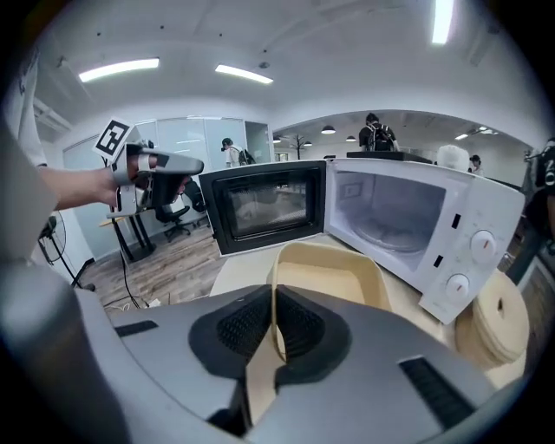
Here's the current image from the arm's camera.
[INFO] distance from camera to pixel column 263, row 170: 0.319 m
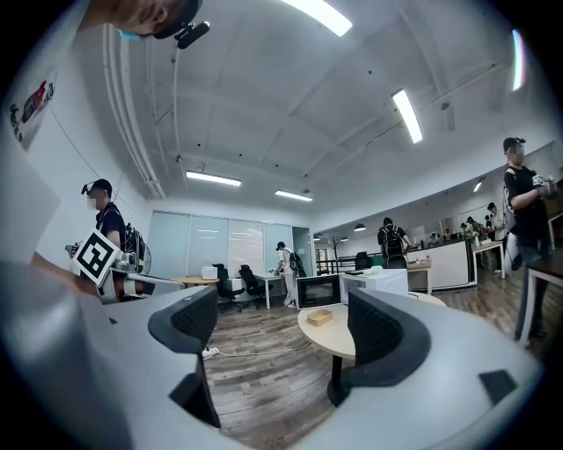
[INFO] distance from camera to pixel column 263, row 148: 3.157 m
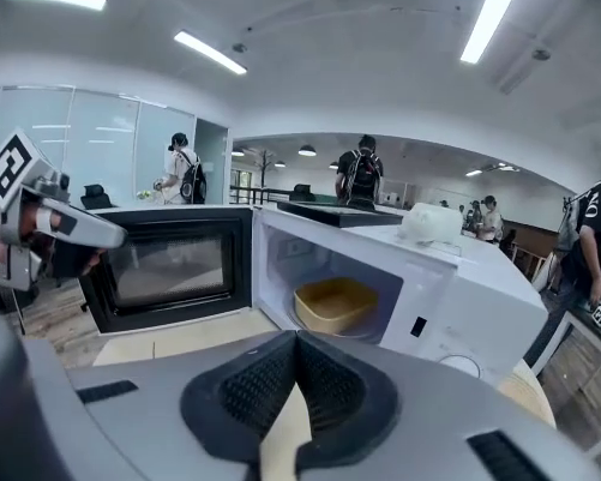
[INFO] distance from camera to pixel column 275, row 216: 0.318 m
